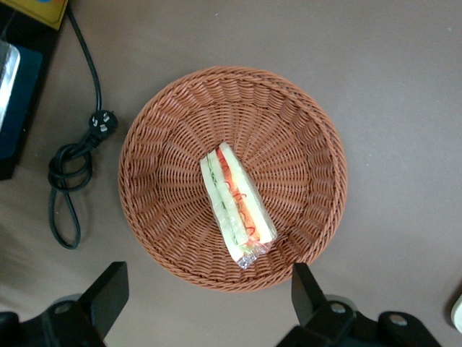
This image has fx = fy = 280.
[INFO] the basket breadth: 29 cm
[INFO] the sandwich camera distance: 32 cm
